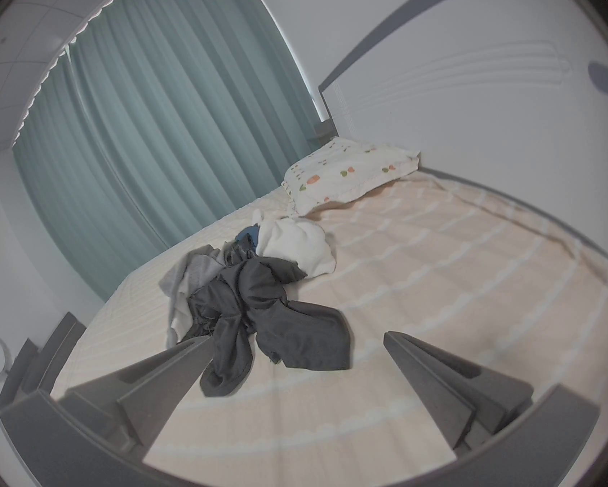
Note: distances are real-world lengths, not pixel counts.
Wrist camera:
Input: What's the straight distance from the point at <351, 342> over to the point at <427, 246>?
Output: Around 219 millimetres
Input: Taking depth into account, what's the distance between the point at <324, 88> and the point at <139, 168>?
Output: Around 1535 millimetres
Input: I need to know if the point at <172, 180> is closer than 2000 millimetres to the camera.
Output: Yes
Input: Depth to the point at <139, 168>, please.
Output: Around 1154 millimetres
Input: The point at <351, 342> — depth?
Output: Around 231 millimetres
